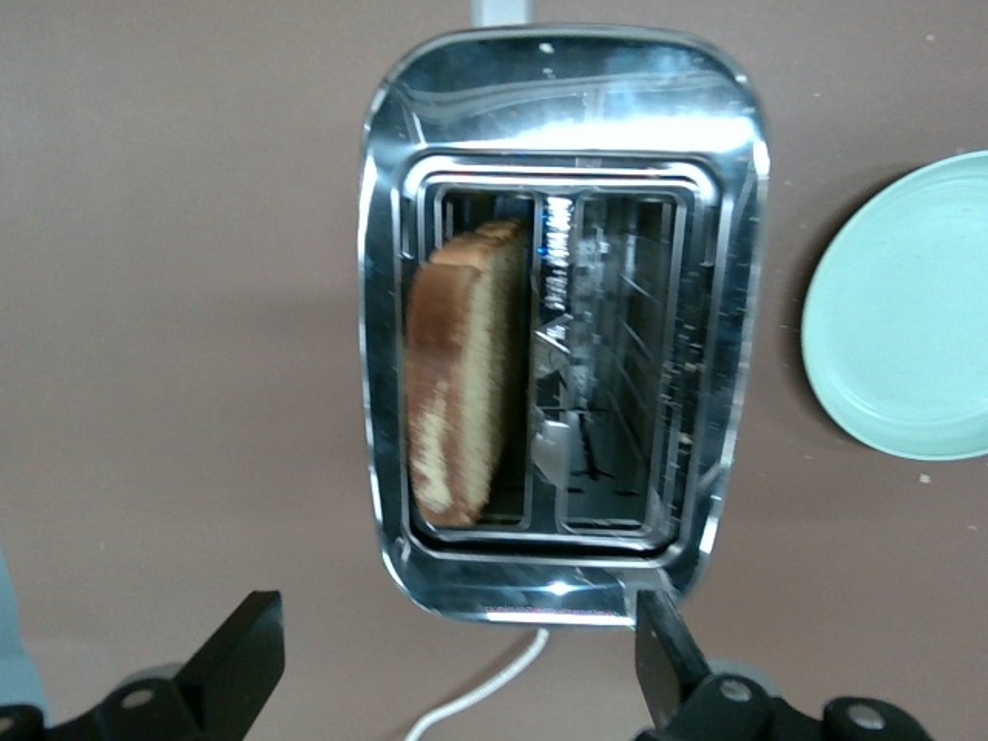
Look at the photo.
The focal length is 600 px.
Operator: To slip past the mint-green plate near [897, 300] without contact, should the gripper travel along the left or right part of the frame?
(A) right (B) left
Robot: (B) left
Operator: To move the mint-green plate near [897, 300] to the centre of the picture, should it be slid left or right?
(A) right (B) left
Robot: (B) left
